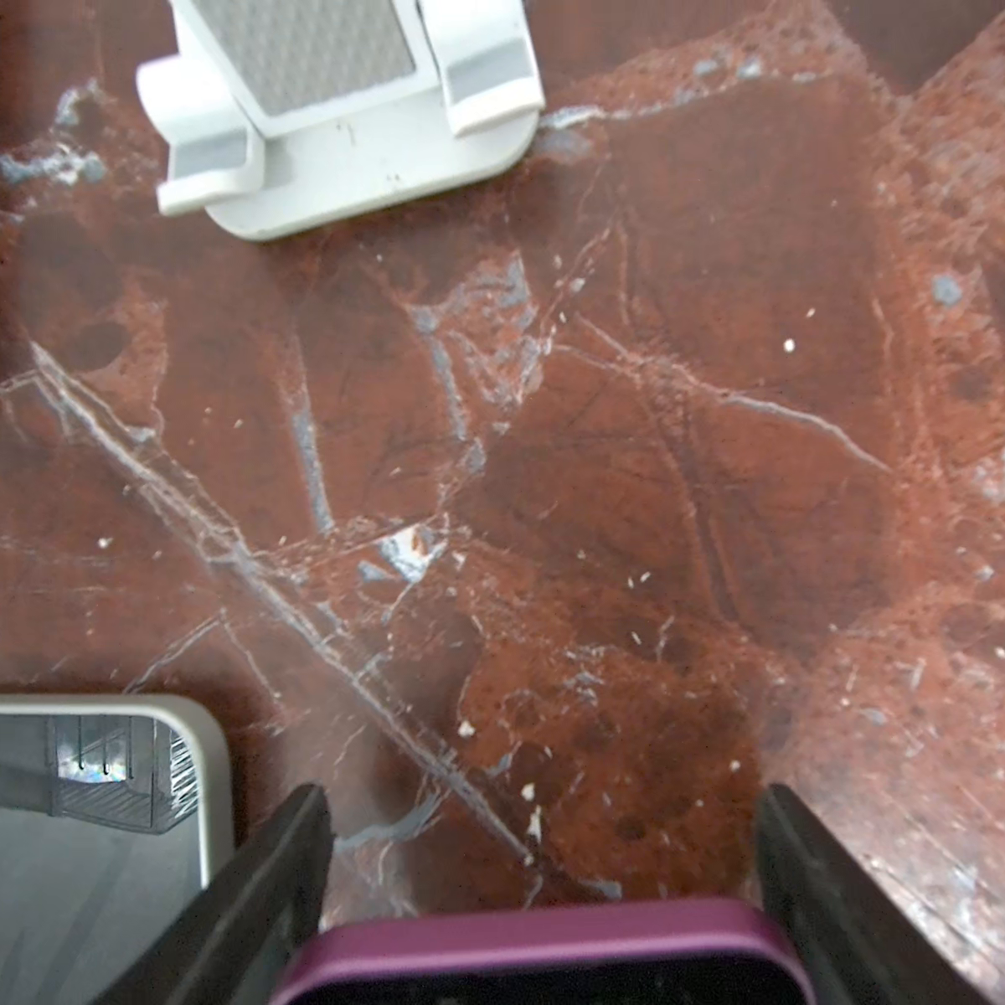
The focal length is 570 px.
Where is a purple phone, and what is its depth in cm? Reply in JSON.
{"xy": [544, 952], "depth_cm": 6.9}
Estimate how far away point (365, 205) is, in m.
0.104
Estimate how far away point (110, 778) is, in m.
0.103
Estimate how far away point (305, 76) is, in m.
0.093
